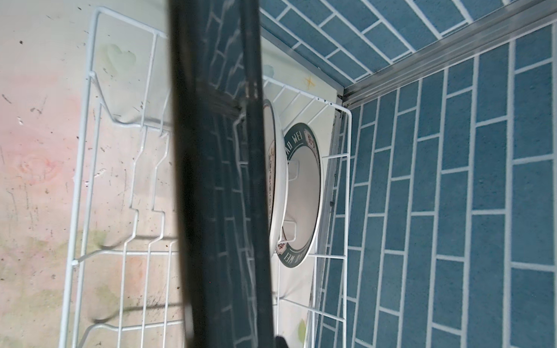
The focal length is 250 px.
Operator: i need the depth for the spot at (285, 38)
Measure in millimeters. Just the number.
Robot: 521
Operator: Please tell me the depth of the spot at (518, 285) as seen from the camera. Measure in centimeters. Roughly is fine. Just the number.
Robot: 33
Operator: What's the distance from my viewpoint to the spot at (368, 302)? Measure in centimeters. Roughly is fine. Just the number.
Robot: 46
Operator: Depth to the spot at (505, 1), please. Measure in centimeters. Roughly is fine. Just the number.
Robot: 42
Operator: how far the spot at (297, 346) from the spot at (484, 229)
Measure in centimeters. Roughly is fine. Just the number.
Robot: 33
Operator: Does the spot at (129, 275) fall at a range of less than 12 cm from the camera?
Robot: No.
